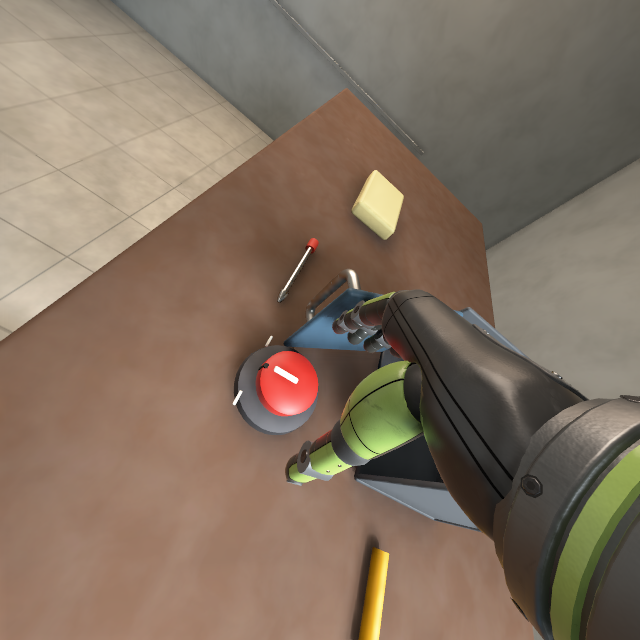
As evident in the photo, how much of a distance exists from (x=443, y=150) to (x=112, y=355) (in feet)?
6.721

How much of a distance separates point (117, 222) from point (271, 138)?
1360 mm

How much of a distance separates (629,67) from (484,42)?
0.662 meters

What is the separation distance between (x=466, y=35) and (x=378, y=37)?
440 millimetres

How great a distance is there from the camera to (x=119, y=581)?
178 mm

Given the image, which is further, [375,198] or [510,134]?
[510,134]

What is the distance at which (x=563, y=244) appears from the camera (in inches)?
57.65

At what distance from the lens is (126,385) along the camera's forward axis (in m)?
0.223

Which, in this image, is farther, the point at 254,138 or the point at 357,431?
the point at 254,138

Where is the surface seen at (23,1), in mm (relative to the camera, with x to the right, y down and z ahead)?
(-1500, -1611, 1274)

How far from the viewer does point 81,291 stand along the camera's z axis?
23.4 centimetres

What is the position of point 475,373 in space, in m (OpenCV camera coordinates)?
(0.045, 0.016, 0.073)

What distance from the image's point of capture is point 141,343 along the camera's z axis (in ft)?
0.793

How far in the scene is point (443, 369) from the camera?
0.081 meters

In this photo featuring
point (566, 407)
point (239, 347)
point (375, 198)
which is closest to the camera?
point (566, 407)

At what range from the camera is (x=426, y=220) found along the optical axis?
0.717 meters

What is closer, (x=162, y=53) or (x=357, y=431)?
(x=357, y=431)

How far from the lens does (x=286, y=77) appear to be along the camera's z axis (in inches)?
63.27

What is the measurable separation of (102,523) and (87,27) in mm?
2467

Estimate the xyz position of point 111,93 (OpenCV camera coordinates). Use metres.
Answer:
(-1.098, -1.192, 1.326)

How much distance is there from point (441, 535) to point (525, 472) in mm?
385

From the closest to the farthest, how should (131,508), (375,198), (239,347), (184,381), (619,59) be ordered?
(131,508), (184,381), (239,347), (375,198), (619,59)

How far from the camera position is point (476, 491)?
6.3cm
